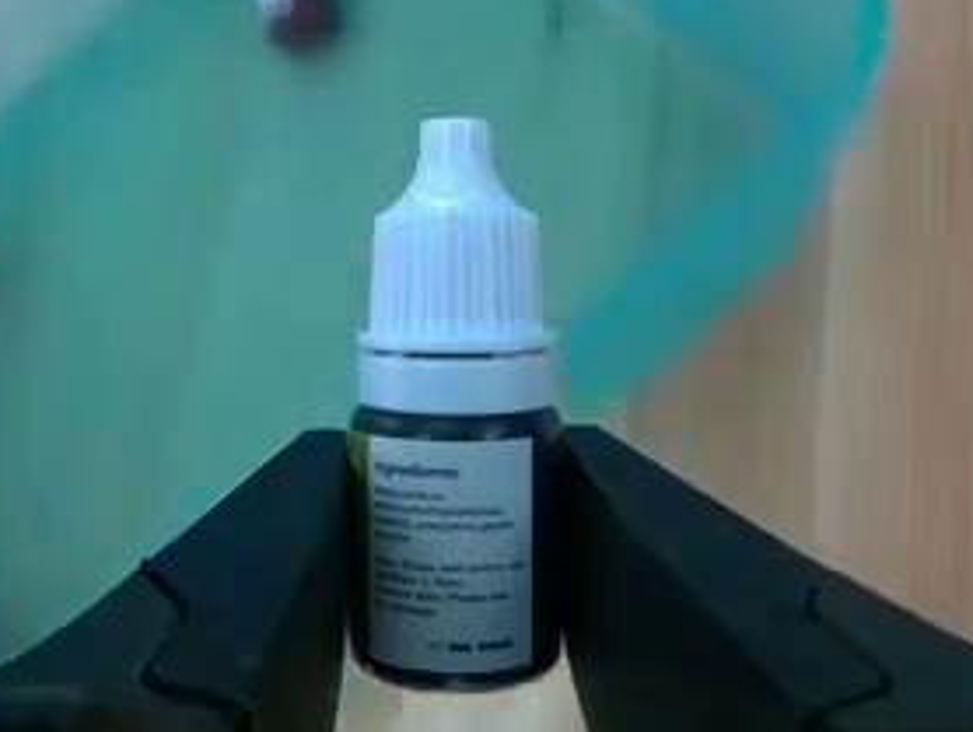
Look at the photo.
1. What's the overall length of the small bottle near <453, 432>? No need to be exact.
5 centimeters.
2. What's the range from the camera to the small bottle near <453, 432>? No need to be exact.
9 centimeters.
